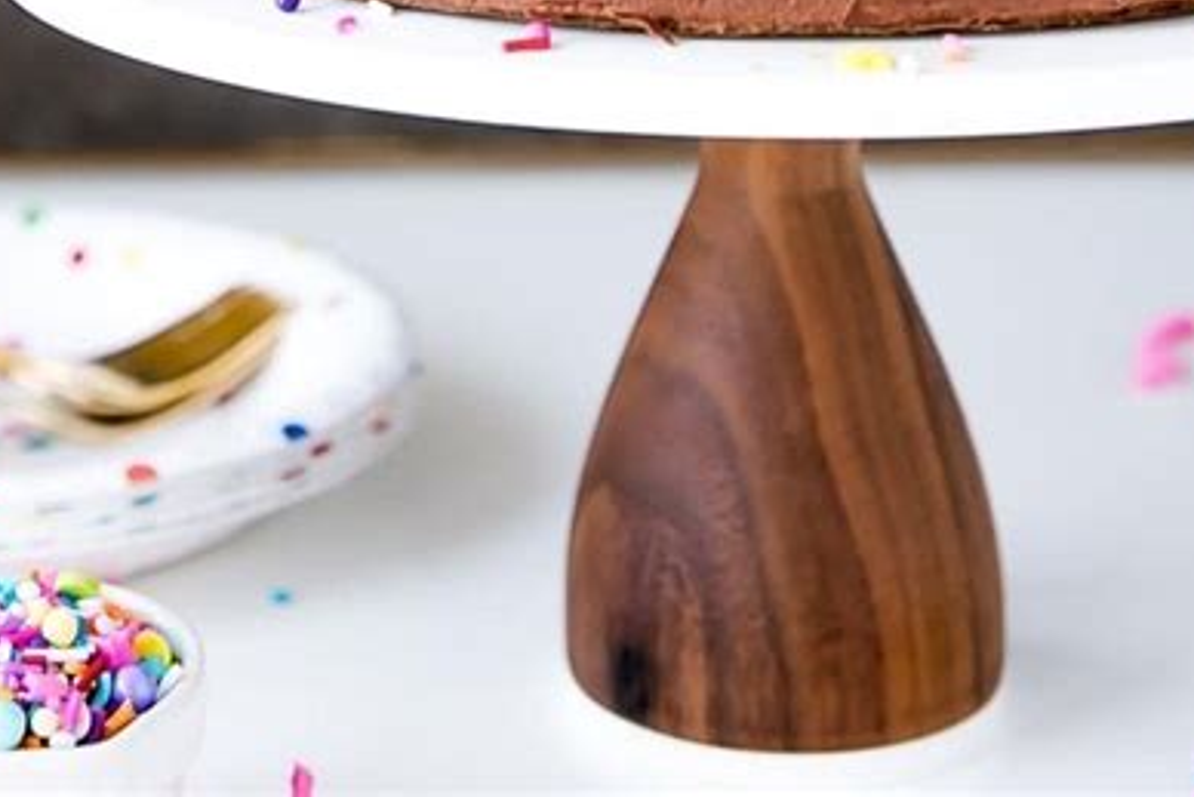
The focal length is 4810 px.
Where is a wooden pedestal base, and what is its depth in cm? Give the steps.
Location: (783, 481)
Opposite edges: (770, 143), (795, 746)
Size in pixels = sqrt((795 - 770)^2 + (746 - 143)^2) = 604 px
True size ≈ 10.2 cm
Distance from the camera = focal length * true size / size in pixels = 4810 * 10.2 / 604 = 81.2 cm
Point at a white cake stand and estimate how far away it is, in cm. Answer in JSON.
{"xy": [743, 321], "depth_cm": 81.3}
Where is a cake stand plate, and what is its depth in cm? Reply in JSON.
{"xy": [595, 78], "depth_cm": 71.4}
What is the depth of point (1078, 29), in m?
0.750
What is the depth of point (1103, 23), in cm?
75.3
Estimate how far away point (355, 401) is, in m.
0.891
